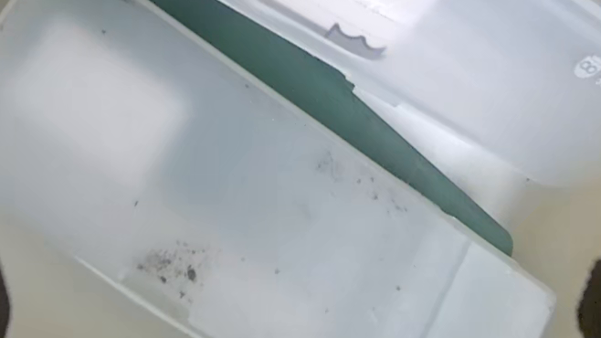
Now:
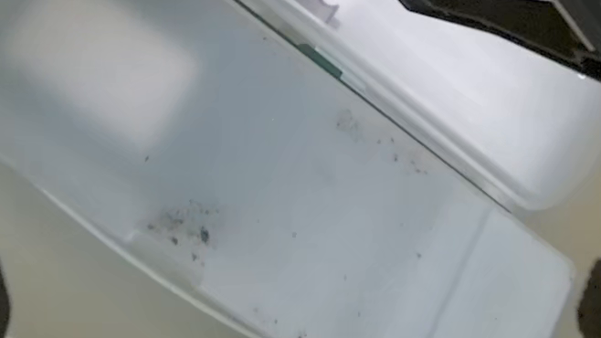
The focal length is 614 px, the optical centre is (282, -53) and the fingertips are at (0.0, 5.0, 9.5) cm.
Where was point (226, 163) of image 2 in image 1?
[212, 204]
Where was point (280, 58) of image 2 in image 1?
[262, 103]
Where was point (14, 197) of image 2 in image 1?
[12, 243]
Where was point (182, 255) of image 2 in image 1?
[171, 292]
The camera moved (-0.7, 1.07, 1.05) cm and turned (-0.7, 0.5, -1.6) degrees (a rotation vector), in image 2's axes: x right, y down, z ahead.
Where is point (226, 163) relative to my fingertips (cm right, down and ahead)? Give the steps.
Match in image 1: (212, 204)
Lens distortion: small, but non-square pixels can throw off triangulation
Depth ≈ 18.5 cm
Right of the camera ≈ -1.7 cm
Down from the camera ≈ 6.1 cm
Offset = (right, down, depth) - fingertips = (-1.7, 6.1, 18.5) - (0.0, 5.0, 9.5) = (-1.7, 1.1, 9.0) cm
If I closed now, would that point be between the fingertips? no
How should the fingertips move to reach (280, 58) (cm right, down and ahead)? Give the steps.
Match in image 1: (262, 103)
Lens distortion: small, but non-square pixels can throw off triangulation
Depth ≈ 19.3 cm
Right of the camera ≈ 0.0 cm
Down from the camera ≈ 3.3 cm
Offset = (right, down, depth) - fingertips = (0.0, 3.3, 19.3) - (0.0, 5.0, 9.5) = (0.0, -1.7, 9.8) cm
If I closed now, would that point be between the fingertips? no
